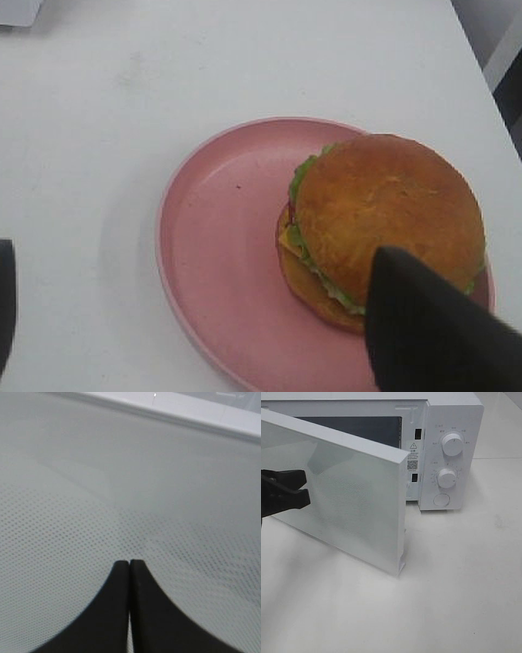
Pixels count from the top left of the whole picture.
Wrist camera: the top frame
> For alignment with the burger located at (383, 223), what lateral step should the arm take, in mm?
right: 96 millimeters
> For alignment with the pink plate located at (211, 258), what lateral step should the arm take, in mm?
right: 13 millimeters
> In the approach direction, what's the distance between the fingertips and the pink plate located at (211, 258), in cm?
22.9 centimeters
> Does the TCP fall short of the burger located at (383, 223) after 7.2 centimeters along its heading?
yep
